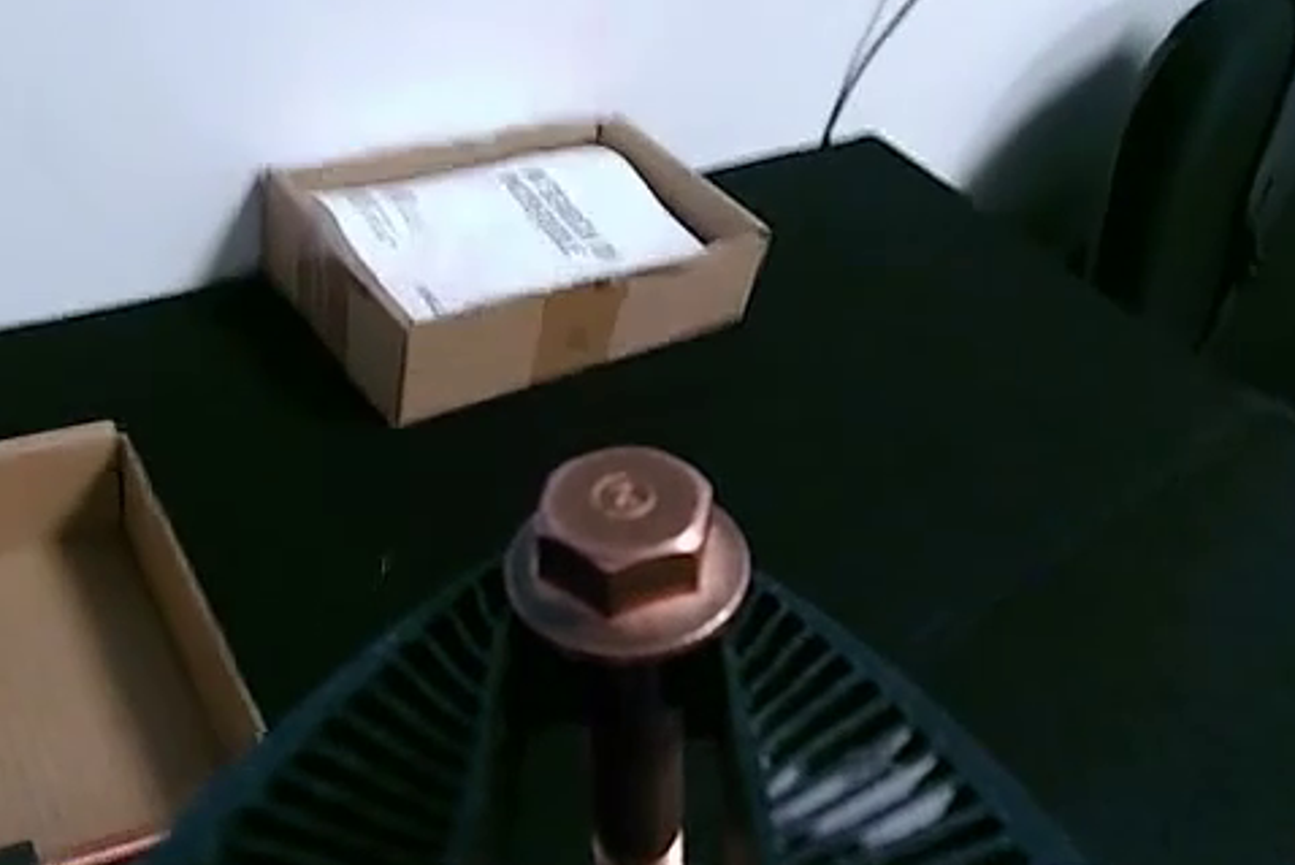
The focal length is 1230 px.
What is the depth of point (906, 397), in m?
0.576
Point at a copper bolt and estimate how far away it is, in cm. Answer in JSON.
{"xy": [627, 549], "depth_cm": 10.8}
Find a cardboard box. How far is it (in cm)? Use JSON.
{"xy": [39, 673], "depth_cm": 34.2}
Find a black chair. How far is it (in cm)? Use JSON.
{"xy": [1261, 172], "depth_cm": 95.9}
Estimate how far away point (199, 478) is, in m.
0.420
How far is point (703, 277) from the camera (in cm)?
54.0
